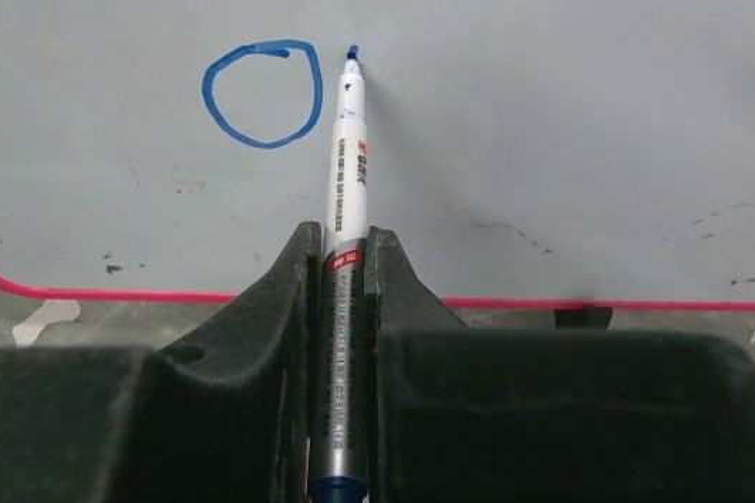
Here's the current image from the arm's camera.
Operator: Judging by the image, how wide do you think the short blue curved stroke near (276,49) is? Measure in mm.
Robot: 38 mm
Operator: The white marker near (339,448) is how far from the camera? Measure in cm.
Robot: 9.8 cm
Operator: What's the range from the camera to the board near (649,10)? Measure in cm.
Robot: 19.3 cm
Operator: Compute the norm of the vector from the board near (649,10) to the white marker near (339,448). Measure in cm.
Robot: 16.2 cm
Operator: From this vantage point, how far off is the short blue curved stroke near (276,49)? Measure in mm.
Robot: 188 mm
